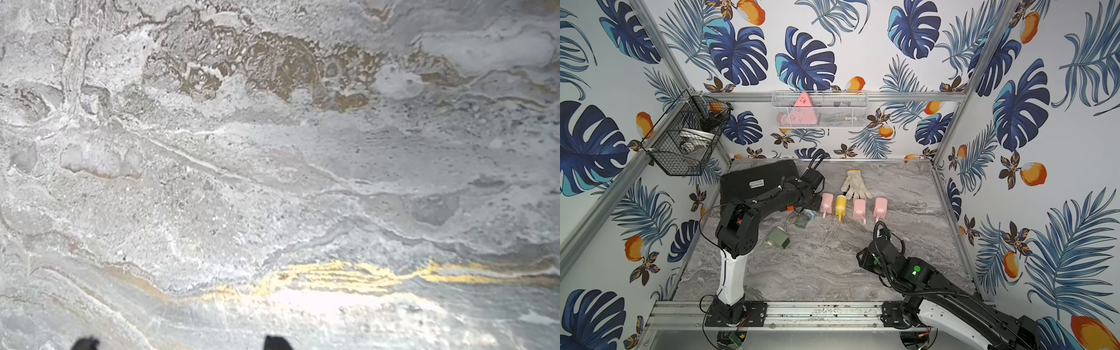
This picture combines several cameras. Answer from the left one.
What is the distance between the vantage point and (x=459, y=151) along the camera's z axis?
7.03 inches

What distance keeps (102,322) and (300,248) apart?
13.9 centimetres

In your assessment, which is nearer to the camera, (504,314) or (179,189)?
(504,314)

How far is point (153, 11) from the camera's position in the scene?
221mm

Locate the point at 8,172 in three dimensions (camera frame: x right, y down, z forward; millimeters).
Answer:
(-199, 0, 280)

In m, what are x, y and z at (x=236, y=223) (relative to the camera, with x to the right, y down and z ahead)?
(-0.023, 0.022, 0.215)

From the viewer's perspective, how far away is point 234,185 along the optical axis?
213mm

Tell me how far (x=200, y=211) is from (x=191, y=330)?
2.35 inches

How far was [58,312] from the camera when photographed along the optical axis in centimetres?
27.0

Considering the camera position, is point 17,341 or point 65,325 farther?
point 17,341

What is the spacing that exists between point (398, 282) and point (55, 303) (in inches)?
8.42

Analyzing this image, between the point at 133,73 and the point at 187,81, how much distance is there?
3.8 cm

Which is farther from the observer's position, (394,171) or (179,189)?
(179,189)

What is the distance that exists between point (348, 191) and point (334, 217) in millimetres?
13

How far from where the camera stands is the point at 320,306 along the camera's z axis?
204 mm

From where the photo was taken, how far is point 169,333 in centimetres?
23.7

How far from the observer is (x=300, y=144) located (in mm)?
199

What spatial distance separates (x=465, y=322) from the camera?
185mm

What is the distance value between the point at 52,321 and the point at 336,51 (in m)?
0.243

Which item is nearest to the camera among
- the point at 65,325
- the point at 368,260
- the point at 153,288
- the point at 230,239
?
the point at 368,260

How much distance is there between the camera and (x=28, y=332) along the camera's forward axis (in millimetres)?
283

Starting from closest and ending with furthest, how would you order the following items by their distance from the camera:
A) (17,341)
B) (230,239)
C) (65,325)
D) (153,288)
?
(230,239) → (153,288) → (65,325) → (17,341)

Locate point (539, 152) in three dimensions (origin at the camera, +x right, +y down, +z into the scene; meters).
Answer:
(0.085, -0.009, 0.170)
